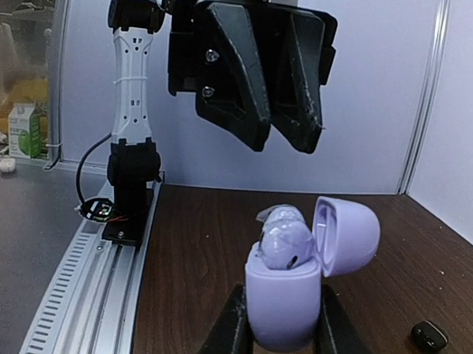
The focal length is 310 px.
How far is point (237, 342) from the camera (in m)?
0.06
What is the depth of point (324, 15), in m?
0.18
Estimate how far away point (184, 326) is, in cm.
31.3
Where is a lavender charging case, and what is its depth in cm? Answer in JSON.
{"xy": [284, 298], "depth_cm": 6.7}
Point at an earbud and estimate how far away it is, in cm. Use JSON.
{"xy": [286, 244], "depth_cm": 7.3}
